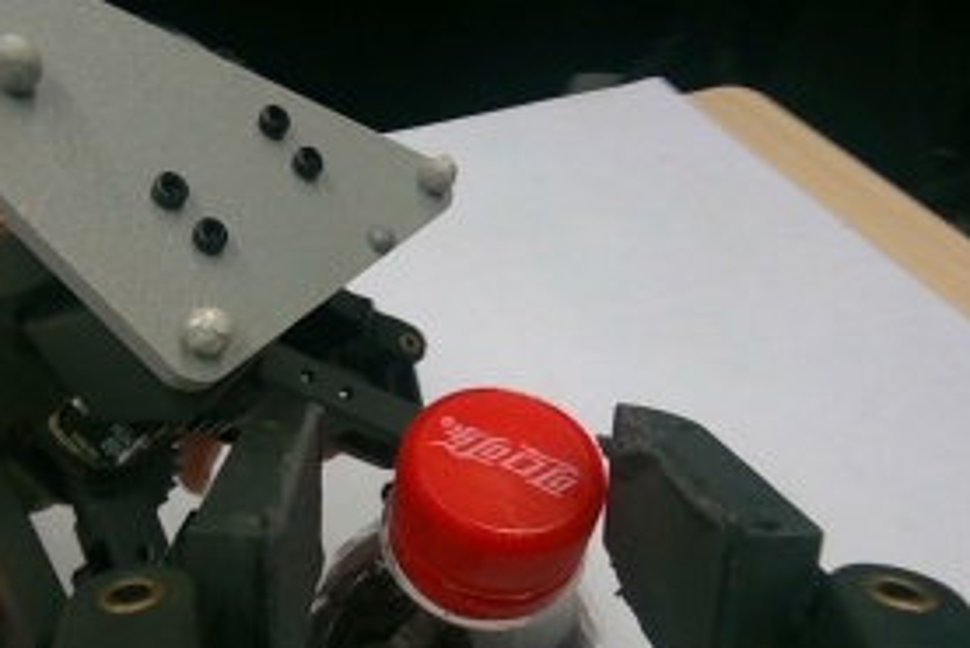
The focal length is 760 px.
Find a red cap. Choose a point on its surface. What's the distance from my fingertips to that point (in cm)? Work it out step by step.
Where the fingertips would meet: pixel (458, 464), depth ≈ 11.2 cm
Red cap: pixel (495, 502), depth ≈ 10.9 cm
Ahead = object depth - fingertip depth = 10.9 - 11.2 = -0.3 cm
Right of the fingertips ≈ 0.5 cm
Down from the fingertips ≈ 0.5 cm
Total distance = sqrt(ahead^2 + right^2 + down^2) = sqrt((-0.3)^2 + 0.5^2 + 0.5^2) = 0.8 cm
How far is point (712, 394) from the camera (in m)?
0.380
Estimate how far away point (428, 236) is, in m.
0.453
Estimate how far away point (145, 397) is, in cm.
12.7
